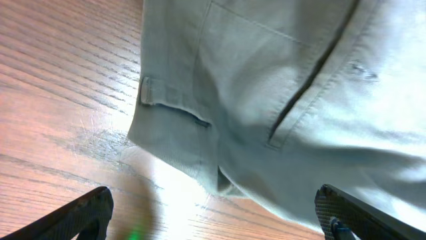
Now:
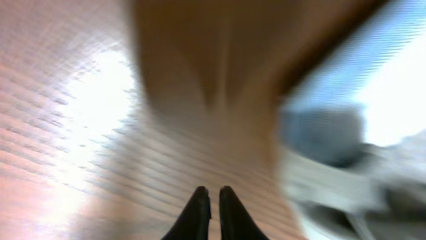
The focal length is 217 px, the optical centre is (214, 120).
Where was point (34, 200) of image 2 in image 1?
[50, 115]
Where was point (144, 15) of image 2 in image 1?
out of view
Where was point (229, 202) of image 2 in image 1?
on the gripper
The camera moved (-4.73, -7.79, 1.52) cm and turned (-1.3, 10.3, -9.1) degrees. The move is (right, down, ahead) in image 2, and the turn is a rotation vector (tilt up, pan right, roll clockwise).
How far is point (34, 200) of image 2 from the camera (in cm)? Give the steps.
Match in image 1: (50, 115)
Lens distortion: small
Corrected for the turn = (50, 115) rotated by (1.3, -10.3, 9.1) degrees = (-18, 75)
Disparity in y = 75 - 200 = -125 px
Pixels from centre = 75 - 120 = -45 px
Depth = (focal length * move down - pixels from centre * move ahead) / disparity = (217 * (-7.79) - (-45) * 1.52) / (-125) = (-1690.43 - (-68.4)) / (-125) = -1622.03 / (-125) = 13.0 cm
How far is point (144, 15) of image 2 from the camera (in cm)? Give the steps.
Match in image 1: out of view, so can't triangulate
Depth by eye ≈ 9.3 cm
